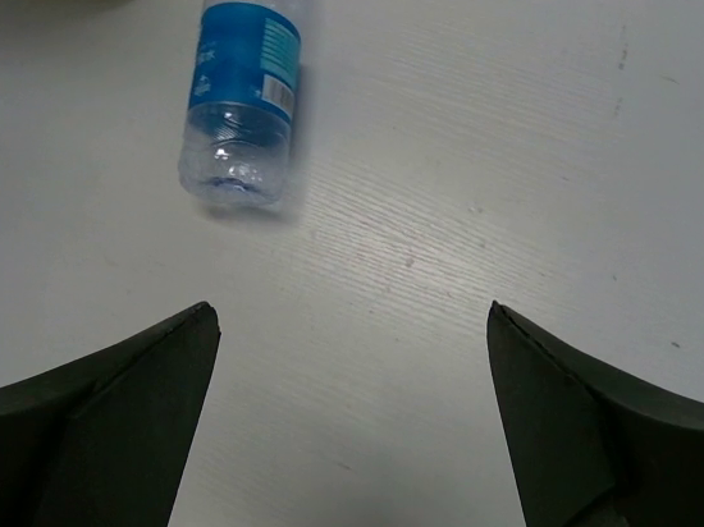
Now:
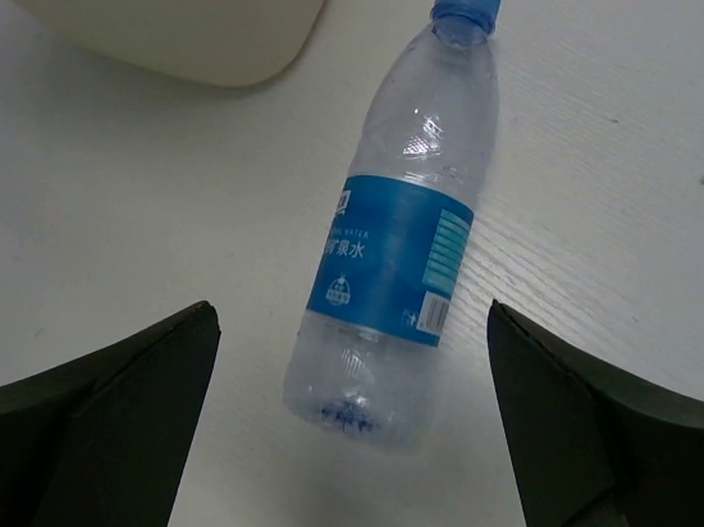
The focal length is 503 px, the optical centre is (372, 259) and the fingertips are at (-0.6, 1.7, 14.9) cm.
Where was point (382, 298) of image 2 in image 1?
[232, 79]
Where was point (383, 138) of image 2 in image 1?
out of view
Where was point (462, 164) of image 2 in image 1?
out of view
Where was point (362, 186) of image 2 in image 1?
[210, 13]
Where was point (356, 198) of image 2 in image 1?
[206, 23]
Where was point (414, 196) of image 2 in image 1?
[245, 10]
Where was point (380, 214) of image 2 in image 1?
[223, 26]
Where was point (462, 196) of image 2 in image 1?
[282, 10]
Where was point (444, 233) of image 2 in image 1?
[271, 34]
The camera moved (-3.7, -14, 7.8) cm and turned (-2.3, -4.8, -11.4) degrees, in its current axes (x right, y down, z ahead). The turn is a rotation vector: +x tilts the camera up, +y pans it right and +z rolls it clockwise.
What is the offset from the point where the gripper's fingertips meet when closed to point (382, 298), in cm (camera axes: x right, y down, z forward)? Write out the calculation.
Same point in image 1: (232, 79)
Lens distortion: small
Corrected for the turn = (232, 79) rotated by (2.3, 4.8, 11.4) degrees = (314, 39)
Shift in y = 39 - 298 = -259 px
Pixels from centre = 39 - 259 = -220 px
Depth = (focal length × move down - pixels from centre × move ahead) / shift = (503 × (-14) - (-220) × 7.8) / (-259) = (-7042 - (-1716)) / (-259) = -5326 / (-259) = 20.6 cm
Right of the camera = (x - centre x) × depth / focal length = (382 - 372) × 20.6 / 503 = 0.4 cm
Down from the camera = (y - centre y) × depth / focal length = (298 - 259) × 20.6 / 503 = 1.6 cm
From the fingertips = (right, down, depth) - fingertips = (0.4, 1.6, 20.6) - (-0.6, 1.7, 14.9) = (1.0, -0.1, 5.7) cm
Between the fingers? no
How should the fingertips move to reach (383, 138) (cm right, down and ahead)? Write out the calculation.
Same point in image 1: out of view, so can't triangulate
Depth by eye ≈ 22.1 cm
Right of the camera = (x - centre x) × depth / focal length = (383 - 372) × 22.1 / 503 = 0.5 cm
Down from the camera = (y - centre y) × depth / focal length = (138 - 259) × 22.1 / 503 = -5.3 cm
From the fingertips = (right, down, depth) - fingertips = (0.5, -5.3, 22.1) - (-0.6, 1.7, 14.9) = (1.1, -7.0, 7.2) cm
Between the fingers? no
